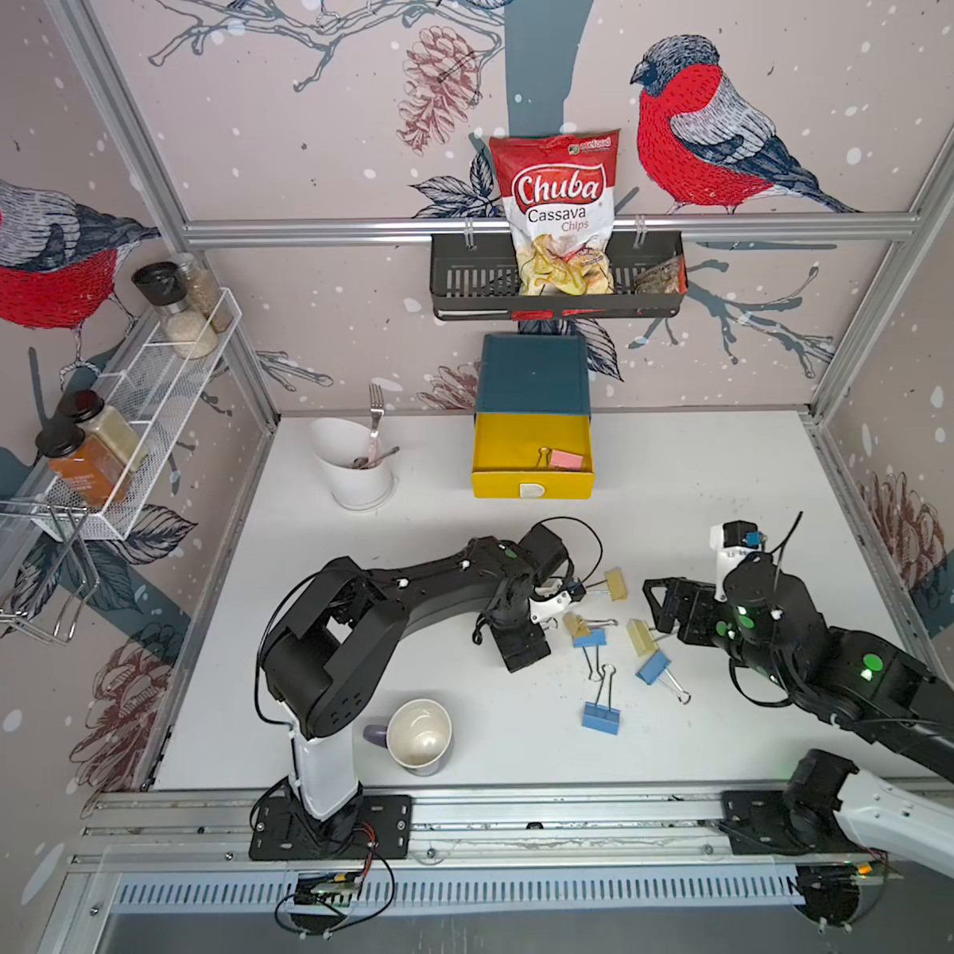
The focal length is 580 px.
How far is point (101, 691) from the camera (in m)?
0.789
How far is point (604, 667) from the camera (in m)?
0.878
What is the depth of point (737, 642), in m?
0.602
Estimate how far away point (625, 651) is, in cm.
90.1
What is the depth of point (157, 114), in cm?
81.9
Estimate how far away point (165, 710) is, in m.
0.901
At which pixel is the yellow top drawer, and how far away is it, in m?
(512, 452), 0.949 m
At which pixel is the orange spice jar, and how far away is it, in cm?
(94, 471), 65.3 cm
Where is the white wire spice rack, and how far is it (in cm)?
(160, 384), 84.2 cm
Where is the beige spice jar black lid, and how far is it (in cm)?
(108, 424), 67.7 cm
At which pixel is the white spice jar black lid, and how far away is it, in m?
(163, 284), 0.786 m
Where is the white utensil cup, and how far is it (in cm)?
(335, 443), 103.3 cm
